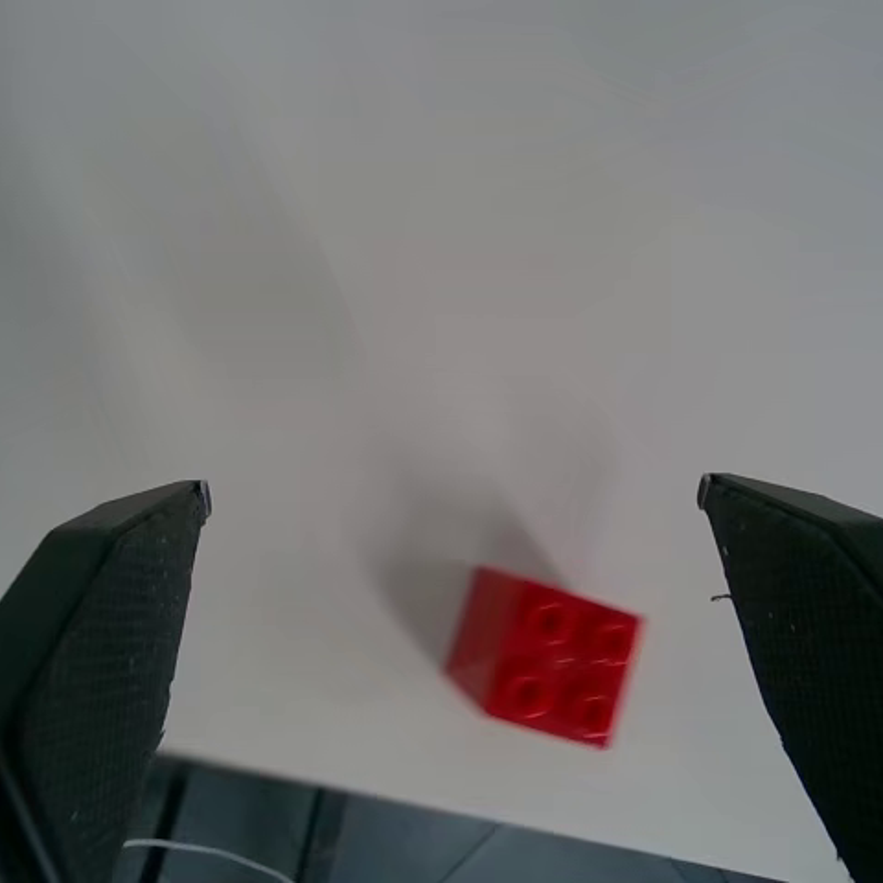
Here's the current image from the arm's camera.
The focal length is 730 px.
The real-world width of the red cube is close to 3.8 cm.
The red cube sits 14.7 cm from the camera.
